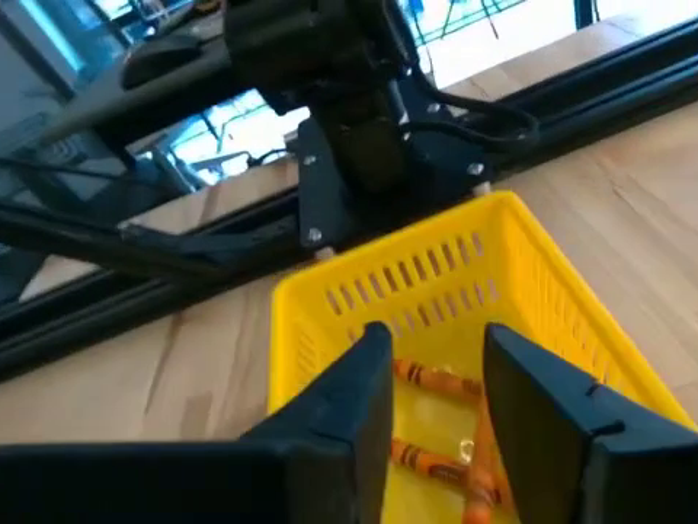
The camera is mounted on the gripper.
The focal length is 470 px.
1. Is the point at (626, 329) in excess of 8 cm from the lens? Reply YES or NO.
YES
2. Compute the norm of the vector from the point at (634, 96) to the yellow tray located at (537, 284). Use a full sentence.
A string stretched from the point at (634, 96) to the yellow tray located at (537, 284) would measure 18.8 cm.
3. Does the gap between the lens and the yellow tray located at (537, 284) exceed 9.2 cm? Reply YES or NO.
YES
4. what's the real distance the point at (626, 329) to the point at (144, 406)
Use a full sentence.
The estimated distance from the point at (144, 406) to the point at (626, 329) is 25.7 cm.
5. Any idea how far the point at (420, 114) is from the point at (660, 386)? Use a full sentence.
In the real scene, the point at (420, 114) and the point at (660, 386) are separated by 24.2 cm, point to point.
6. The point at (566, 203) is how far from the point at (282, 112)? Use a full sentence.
Going straight from the point at (282, 112) to the point at (566, 203) covers 16.9 cm.
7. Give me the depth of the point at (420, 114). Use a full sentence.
Relative to the camera, the point at (420, 114) sits at a depth of 31.5 cm.
